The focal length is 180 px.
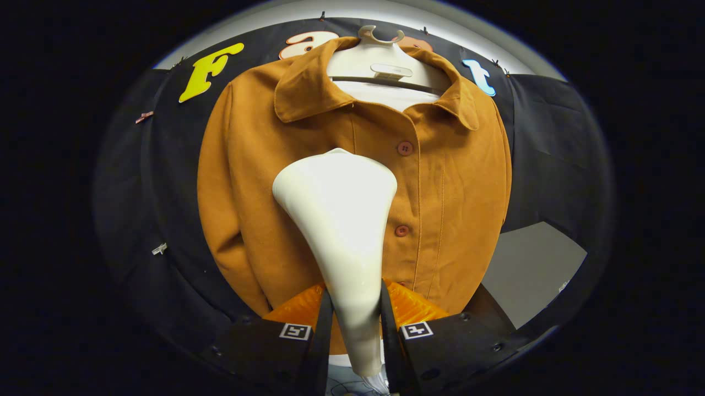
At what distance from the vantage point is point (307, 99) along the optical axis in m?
0.118

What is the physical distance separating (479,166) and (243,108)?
0.912ft

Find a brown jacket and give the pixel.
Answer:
(456, 187)

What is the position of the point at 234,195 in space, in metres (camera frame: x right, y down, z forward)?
(-0.120, -0.011, 0.148)

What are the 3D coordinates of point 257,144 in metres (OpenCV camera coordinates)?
(-0.090, -0.063, 0.137)

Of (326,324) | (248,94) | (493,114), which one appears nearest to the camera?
(326,324)

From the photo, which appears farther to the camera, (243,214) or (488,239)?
(488,239)

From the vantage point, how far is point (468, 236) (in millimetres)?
216

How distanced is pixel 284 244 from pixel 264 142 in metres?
0.113

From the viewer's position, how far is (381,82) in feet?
0.479

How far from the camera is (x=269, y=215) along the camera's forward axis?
0.510ft

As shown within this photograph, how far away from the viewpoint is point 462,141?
173 millimetres

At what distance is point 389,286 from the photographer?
4.79 inches

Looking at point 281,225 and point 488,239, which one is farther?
point 488,239

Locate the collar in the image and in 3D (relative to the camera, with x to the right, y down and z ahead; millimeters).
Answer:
[308,82], at (-38, -111, 107)

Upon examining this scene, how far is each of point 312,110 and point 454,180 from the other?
0.168 m

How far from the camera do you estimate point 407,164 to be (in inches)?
6.29

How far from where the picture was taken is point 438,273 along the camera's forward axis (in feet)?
0.728

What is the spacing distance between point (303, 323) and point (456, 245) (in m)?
0.219

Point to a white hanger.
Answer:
[380,58]

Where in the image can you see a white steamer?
(342, 231)
